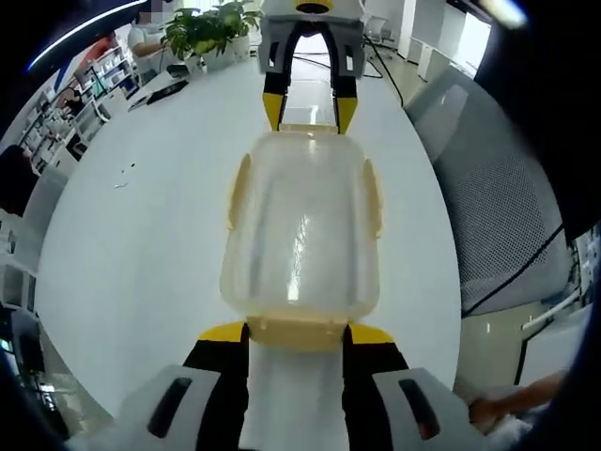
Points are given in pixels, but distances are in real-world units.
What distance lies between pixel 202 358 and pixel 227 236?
0.167 meters

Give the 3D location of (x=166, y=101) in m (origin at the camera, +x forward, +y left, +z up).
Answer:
(0.430, 0.423, 0.424)

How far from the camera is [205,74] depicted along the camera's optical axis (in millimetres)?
494

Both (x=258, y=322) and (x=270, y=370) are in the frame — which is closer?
(x=258, y=322)

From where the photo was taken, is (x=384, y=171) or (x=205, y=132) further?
(x=205, y=132)

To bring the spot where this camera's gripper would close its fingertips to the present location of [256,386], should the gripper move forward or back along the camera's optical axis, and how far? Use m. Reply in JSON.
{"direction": "forward", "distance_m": 0.030}

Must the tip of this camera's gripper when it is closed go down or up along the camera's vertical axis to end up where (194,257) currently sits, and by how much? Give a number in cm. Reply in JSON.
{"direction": "up", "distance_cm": 2.0}

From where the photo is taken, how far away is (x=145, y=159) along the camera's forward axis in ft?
0.996

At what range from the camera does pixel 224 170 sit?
0.266 m

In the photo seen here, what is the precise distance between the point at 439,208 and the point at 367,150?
13.8 centimetres

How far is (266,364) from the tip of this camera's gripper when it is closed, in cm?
9.4

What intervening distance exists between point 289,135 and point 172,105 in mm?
490

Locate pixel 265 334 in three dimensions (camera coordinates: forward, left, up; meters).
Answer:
(0.114, 0.021, -0.065)

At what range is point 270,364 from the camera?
165 millimetres

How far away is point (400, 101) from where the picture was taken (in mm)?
356

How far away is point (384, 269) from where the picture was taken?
20.0cm

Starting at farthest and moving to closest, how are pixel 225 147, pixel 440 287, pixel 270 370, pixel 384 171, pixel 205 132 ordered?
pixel 205 132 → pixel 225 147 → pixel 384 171 → pixel 440 287 → pixel 270 370

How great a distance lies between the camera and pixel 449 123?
0.254 m

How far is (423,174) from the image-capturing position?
0.838ft

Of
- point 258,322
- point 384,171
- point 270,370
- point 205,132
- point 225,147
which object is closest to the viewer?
point 258,322

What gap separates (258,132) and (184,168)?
0.138m

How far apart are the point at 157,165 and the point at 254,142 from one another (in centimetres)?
19.4

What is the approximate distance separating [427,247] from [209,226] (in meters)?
0.271

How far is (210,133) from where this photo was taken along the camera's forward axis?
1.014 feet

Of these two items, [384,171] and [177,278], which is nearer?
[177,278]

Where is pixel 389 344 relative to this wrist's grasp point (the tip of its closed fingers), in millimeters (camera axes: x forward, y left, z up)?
(-44, -48, -5)

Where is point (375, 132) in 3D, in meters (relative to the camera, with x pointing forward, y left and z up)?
(0.295, -0.135, 0.174)
